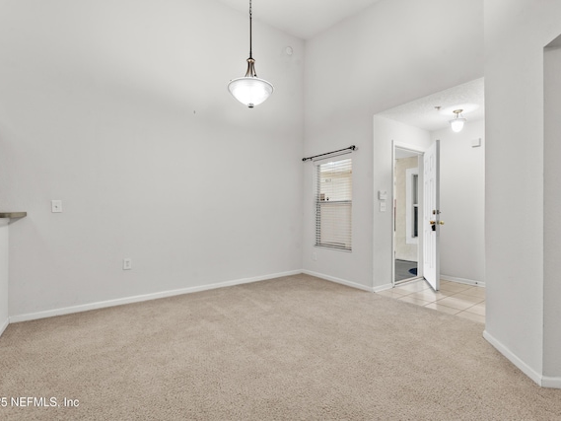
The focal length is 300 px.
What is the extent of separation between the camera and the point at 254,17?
4.61m

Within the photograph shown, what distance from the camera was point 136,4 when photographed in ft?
11.9

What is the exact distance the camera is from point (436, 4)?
334 cm

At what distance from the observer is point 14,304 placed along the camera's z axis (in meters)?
2.97

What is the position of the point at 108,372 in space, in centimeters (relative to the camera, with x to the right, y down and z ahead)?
(-116, 109, 204)

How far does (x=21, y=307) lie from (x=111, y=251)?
915mm

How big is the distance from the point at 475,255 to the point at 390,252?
1.39 metres

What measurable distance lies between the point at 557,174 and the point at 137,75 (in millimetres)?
4168

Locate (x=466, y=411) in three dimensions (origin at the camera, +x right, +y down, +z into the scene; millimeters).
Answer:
(1007, 1085, 1584)

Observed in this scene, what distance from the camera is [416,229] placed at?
22.6 feet

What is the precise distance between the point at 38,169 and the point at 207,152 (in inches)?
73.2

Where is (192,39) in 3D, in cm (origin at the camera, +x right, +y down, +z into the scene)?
(-118, -231, 405)

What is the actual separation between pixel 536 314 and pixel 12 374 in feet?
11.3

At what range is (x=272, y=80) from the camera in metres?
4.84

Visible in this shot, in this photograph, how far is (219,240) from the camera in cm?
431

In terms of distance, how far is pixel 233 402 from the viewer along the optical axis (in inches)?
66.5

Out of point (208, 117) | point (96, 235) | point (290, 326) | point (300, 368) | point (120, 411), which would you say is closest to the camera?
point (120, 411)

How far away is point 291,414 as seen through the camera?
5.19ft

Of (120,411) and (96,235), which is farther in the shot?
(96,235)

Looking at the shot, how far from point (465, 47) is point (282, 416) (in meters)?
3.67

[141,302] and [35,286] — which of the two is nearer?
[35,286]

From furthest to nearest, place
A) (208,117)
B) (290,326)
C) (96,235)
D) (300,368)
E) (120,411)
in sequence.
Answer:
(208,117) > (96,235) > (290,326) > (300,368) > (120,411)

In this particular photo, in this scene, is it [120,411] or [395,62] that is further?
[395,62]
